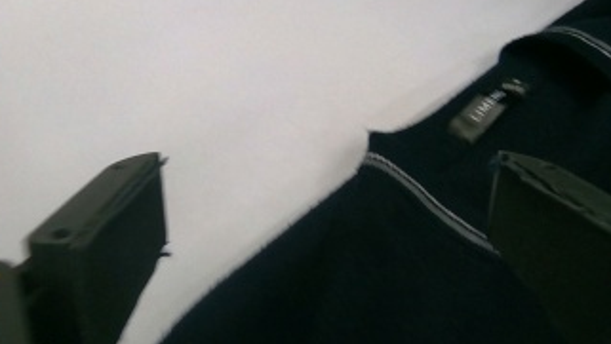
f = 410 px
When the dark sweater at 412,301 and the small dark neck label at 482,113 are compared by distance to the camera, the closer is the dark sweater.
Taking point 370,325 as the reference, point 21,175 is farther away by 40 millimetres.
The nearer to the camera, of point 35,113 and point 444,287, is point 444,287.
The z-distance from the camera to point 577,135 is 232 millimetres.
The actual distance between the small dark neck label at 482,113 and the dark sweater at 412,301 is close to 121 millimetres.
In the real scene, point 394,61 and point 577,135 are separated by 116 millimetres, point to point.
